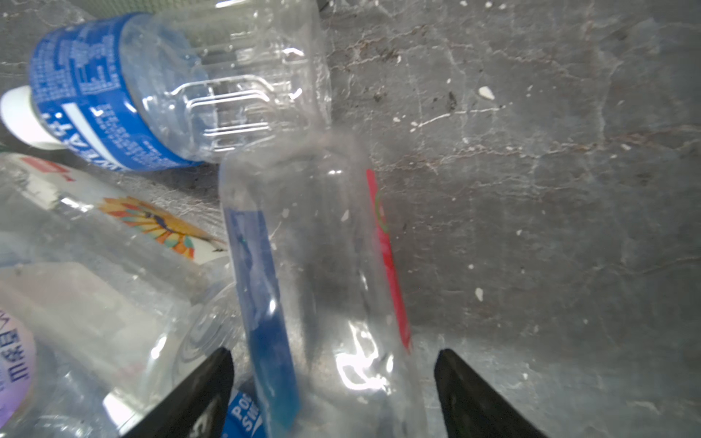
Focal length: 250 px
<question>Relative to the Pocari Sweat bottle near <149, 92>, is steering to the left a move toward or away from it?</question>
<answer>Toward.</answer>
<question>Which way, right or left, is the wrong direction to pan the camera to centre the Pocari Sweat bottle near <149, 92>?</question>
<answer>Right.</answer>
